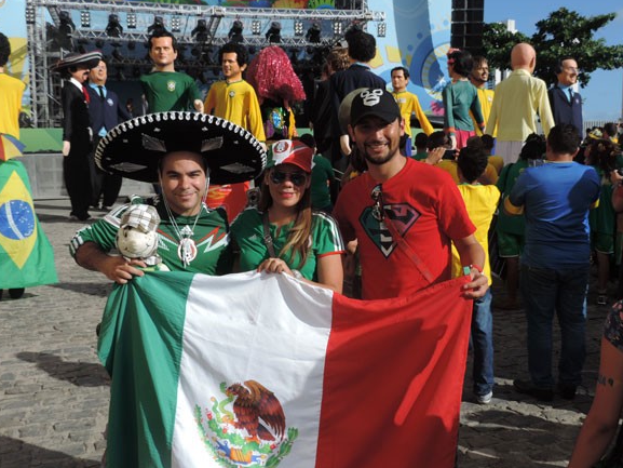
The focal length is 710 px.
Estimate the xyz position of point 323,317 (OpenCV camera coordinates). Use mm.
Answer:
(51, 355, 3049)

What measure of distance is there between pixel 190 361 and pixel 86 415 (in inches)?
77.9

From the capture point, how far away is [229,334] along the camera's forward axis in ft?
9.78

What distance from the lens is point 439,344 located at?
9.92 ft

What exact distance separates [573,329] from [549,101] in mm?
3939

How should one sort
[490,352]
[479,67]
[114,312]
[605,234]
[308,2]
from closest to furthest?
[114,312], [490,352], [605,234], [479,67], [308,2]

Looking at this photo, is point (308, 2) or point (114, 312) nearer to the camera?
point (114, 312)

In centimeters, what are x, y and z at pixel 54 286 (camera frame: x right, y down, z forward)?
(-296, 61, 825)

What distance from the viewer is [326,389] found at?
9.87 feet

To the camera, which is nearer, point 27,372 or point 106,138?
point 106,138

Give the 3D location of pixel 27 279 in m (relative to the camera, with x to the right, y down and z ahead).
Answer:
(-2.92, 0.47, 7.38)

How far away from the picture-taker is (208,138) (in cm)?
313

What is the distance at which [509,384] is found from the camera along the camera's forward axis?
5225mm

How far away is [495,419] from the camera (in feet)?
15.0

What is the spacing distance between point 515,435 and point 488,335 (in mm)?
709

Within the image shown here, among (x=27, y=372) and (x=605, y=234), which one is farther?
(x=605, y=234)

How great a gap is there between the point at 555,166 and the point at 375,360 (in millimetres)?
2493

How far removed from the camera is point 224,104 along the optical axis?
720 centimetres

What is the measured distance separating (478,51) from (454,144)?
2400cm

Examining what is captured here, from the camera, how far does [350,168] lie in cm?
589

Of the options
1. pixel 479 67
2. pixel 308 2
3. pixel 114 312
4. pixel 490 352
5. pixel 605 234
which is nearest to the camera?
pixel 114 312

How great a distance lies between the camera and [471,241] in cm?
335

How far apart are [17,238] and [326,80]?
3.51m
